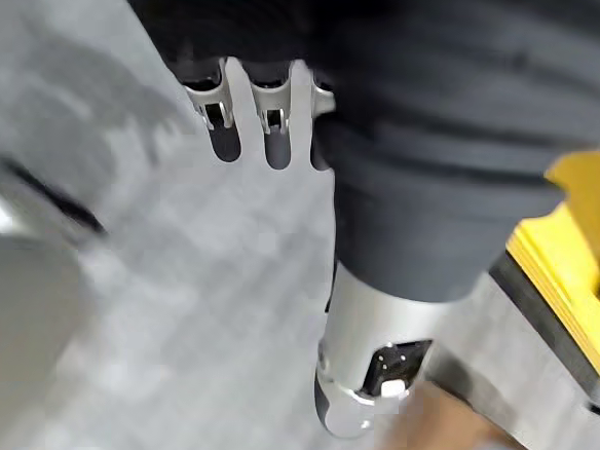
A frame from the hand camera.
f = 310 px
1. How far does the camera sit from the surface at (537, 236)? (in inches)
Estimated at 20.5 inches.
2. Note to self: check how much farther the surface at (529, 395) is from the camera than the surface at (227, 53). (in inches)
33.4 inches behind.
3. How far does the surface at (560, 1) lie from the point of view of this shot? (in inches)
It's about 1.6 inches away.
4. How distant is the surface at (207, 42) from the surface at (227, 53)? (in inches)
0.2 inches
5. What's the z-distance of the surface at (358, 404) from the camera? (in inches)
Approximately 4.3 inches.
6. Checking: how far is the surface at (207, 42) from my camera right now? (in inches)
It's 3.3 inches away.
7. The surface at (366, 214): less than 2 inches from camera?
No.
